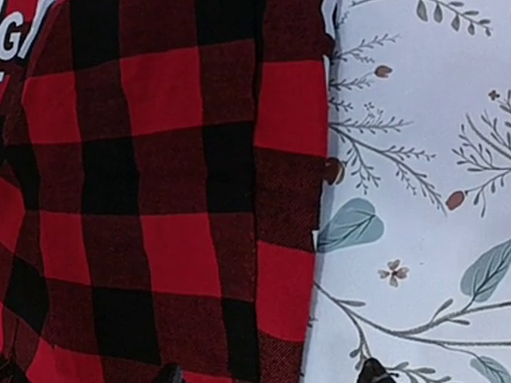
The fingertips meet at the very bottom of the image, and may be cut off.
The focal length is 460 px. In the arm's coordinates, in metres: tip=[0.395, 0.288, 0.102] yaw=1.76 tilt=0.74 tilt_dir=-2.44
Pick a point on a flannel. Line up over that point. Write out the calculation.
Flannel: at (151, 147)
Spot straight below the gripper: (362, 312)
Error right in the picture: about -0.090 m
Error up in the picture: about 0.073 m
Picture right, in the arm's axes = (cos(yaw), sin(yaw)) = (cos(1.76), sin(1.76)) = (-0.188, 0.982)
Picture up, in the arm's axes = (-sin(yaw), cos(yaw)) = (-0.982, -0.188)
Move = error right * picture right + error up * picture up = -0.090 * (-0.188, 0.982) + 0.073 * (-0.982, -0.188) = (-0.055, -0.102) m
New position = tip + move = (0.395, 0.288) + (-0.055, -0.102) = (0.340, 0.186) m
Length of the move = sqrt((-0.055)^2 + (-0.102)^2) = 0.116 m
Lined up before the move (within 0.02 m)? 0.116 >= 0.02, so no
